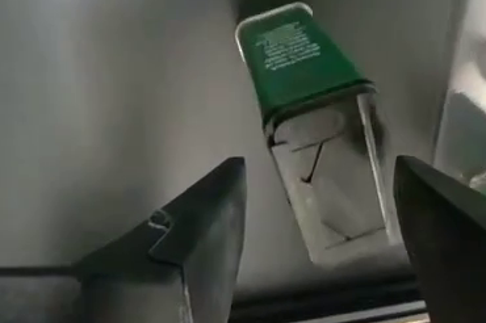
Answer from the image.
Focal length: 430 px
Question: How far left/right, up/down and in/out from the fingertips is the green rectangular spice tin at <302, 70> in centimeters? Leave out the unit. Positive means right and down and forward.
Answer: -0.7, -2.3, 2.0

